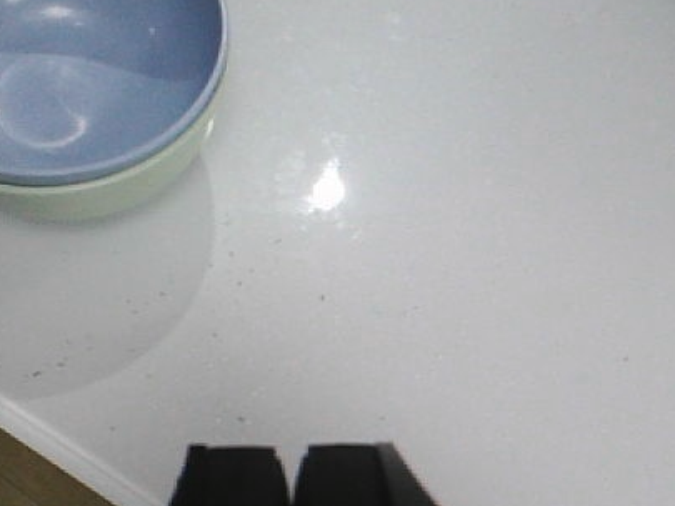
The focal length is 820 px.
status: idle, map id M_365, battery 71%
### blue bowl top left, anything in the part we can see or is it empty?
The visible part of the blue bowl looks empty.

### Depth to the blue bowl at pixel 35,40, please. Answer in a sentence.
Measured from the camera, the blue bowl at pixel 35,40 is 36.5 cm away.

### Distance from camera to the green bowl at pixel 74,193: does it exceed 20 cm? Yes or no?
Yes.

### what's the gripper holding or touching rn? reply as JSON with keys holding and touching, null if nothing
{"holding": null, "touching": null}

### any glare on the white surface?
Yes, a bright spot reflection near the upper middle

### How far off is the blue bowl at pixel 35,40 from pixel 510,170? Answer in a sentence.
A string stretched from pixel 510,170 to the blue bowl at pixel 35,40 would measure 22.1 cm.

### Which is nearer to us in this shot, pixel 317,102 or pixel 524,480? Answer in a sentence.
In this photo, of pixel 317,102 and pixel 524,480, the one closer to the camera is pixel 524,480.

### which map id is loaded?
M_365

